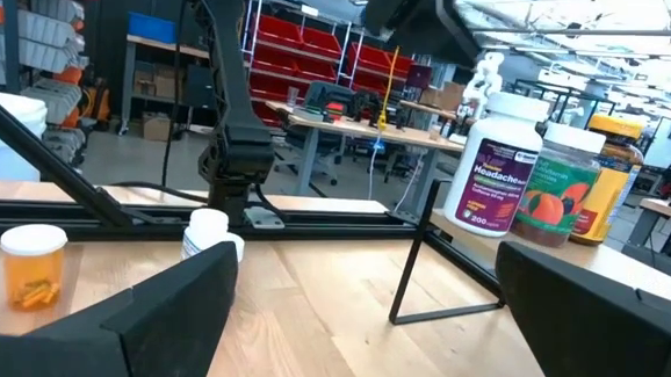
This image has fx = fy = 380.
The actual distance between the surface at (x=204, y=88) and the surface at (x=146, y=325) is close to 4050 mm.
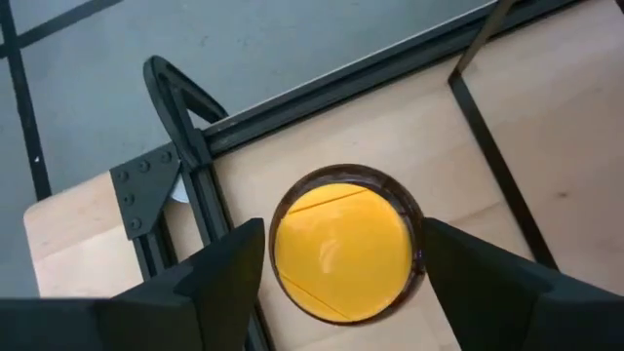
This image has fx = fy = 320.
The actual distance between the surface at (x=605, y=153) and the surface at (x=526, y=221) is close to 71 mm.
